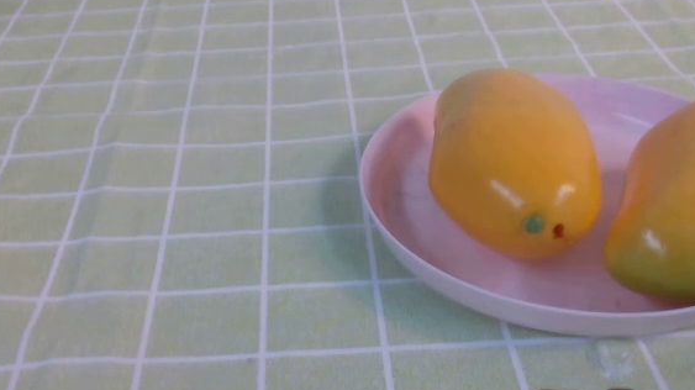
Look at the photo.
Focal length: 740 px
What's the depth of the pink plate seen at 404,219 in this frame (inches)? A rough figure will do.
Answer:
14 in or so.
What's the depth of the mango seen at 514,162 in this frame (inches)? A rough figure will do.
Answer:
11 in or so.
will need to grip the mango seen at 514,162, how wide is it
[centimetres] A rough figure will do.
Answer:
Around 7 cm across.
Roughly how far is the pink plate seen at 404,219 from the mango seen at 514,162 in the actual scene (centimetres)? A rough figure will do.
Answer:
It comes to 7 cm.
